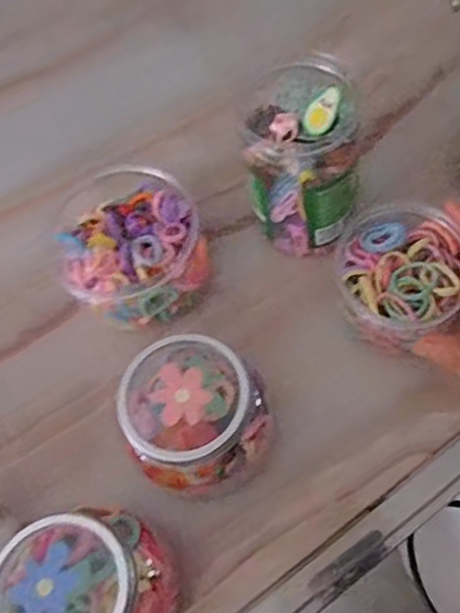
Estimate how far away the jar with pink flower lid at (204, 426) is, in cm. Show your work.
Opposite edges: (194, 333), (194, 498)
Actual size ≈ 9.3 cm
Size in the image = 498 − 333 = 165 px
Focal length ≈ 620 px
Distance = focal length × actual size / size in the image = 620 × 9.3 / 165 = 34.9 cm
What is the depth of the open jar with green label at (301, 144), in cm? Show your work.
Opposite edges: (305, 58), (305, 257)
Actual size ≈ 12.6 cm
Size in the image = 257 − 58 = 199 px
Distance = focal length × actual size / size in the image = 620 × 12.6 / 199 = 39.3 cm
